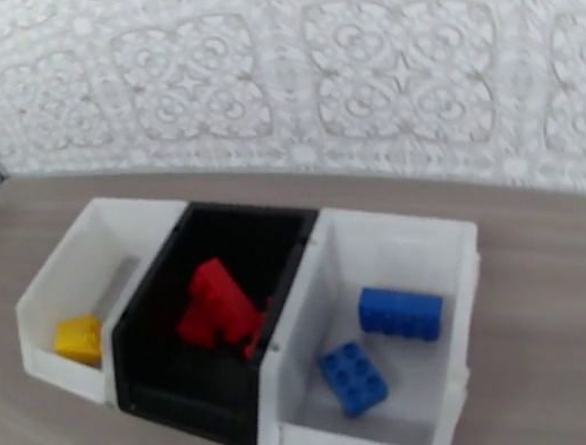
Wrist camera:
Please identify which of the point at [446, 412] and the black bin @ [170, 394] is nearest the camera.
The point at [446, 412].

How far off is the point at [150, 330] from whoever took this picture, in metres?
0.348 m.

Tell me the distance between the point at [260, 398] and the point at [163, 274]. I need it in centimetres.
13.6 cm.

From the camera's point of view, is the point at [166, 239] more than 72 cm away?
No.

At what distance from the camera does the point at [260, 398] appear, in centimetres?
27.9 cm.

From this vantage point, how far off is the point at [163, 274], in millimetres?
363 mm.

